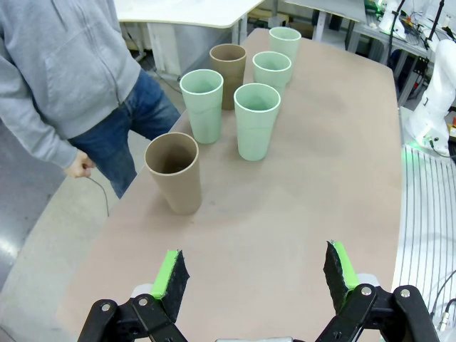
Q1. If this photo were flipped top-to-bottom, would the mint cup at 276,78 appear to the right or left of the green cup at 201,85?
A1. right

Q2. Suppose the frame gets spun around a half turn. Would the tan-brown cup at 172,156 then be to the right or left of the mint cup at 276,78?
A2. right

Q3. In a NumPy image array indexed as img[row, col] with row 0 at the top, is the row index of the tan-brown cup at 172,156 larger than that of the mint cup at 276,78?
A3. yes

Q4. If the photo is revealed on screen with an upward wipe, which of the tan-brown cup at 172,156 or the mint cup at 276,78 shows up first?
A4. the tan-brown cup

